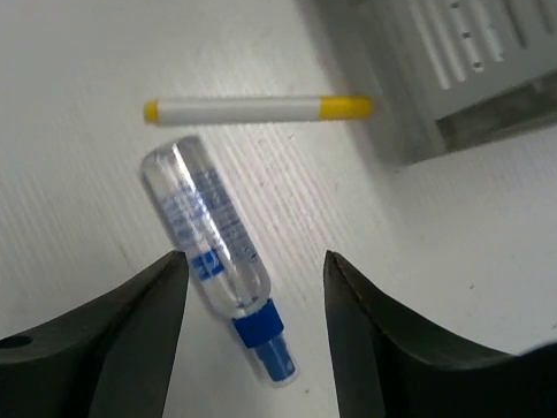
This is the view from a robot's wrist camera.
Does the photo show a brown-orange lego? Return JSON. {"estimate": false}
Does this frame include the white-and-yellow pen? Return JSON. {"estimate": true}
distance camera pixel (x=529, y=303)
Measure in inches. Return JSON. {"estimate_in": 10.8}
